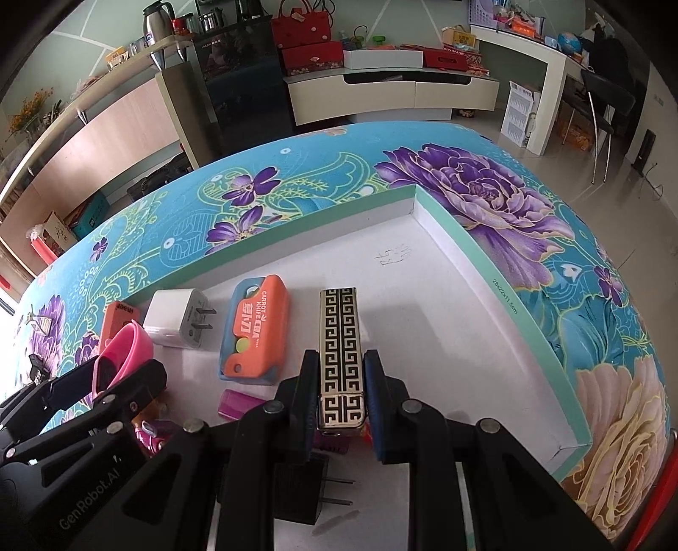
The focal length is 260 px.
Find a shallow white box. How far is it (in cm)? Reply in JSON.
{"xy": [458, 296], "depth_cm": 17.0}
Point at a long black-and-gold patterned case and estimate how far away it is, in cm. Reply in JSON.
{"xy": [341, 339], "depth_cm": 12.0}
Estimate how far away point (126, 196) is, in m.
1.20
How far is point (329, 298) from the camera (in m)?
0.14
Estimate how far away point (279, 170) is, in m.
0.27
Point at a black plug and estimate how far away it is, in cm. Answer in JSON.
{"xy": [305, 487], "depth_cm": 9.5}
